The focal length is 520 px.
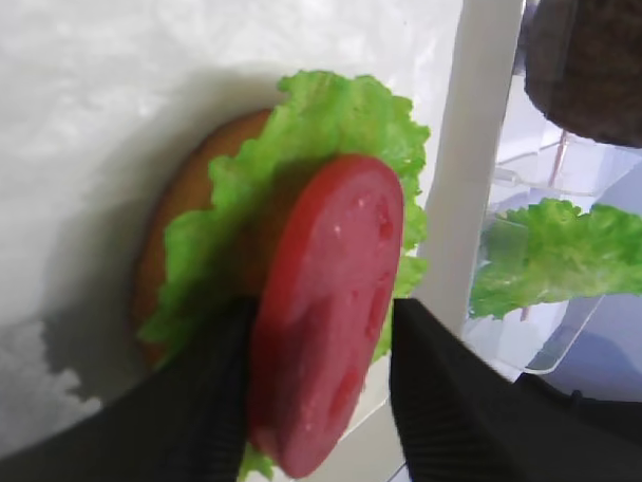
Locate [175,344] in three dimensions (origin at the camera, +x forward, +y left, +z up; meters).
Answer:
(0.111, 0.031, -0.022)

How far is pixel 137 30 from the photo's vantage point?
4.08 inches

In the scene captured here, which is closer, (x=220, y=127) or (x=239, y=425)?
(x=239, y=425)

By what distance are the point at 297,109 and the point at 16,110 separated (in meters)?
0.054

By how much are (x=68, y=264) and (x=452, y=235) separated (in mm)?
172

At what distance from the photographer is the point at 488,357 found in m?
0.322

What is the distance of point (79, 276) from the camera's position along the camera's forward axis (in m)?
0.111

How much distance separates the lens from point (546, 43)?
0.825 ft

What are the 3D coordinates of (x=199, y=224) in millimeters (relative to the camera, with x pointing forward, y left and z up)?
(105, 25, 3)

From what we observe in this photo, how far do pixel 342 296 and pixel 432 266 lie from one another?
0.129 m

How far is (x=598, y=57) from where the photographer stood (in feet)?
0.785

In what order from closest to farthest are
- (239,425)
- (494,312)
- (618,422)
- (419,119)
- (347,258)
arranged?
(239,425), (347,258), (419,119), (494,312), (618,422)

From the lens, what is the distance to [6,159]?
0.093 m

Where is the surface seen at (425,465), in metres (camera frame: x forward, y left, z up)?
(0.094, -0.018, -0.040)

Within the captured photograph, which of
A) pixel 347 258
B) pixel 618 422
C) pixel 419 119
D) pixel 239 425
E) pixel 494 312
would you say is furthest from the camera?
pixel 618 422

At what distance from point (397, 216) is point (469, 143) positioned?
94 mm

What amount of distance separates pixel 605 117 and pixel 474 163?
0.238 feet

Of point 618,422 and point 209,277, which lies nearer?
point 209,277

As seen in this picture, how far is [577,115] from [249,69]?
18.7cm

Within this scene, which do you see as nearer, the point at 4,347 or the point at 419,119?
the point at 4,347

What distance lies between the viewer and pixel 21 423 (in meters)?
0.112

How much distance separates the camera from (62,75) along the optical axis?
3.77 inches

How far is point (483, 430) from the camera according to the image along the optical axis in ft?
0.221
